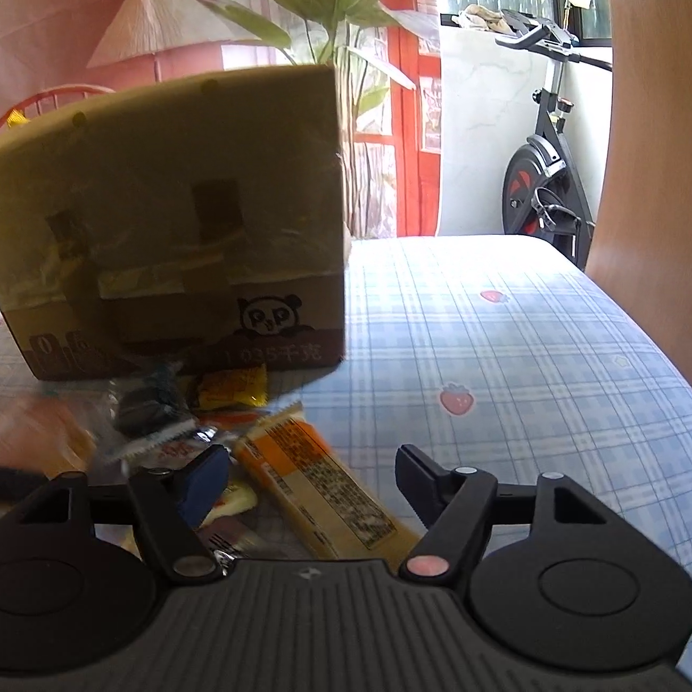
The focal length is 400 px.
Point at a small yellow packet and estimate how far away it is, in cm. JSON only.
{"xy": [229, 387], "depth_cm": 27.4}
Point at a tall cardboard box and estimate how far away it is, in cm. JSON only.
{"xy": [170, 220], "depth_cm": 22.5}
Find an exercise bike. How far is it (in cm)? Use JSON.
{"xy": [554, 209], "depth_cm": 74.2}
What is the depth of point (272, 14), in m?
0.457
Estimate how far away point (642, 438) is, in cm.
20.2
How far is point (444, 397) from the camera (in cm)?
26.3
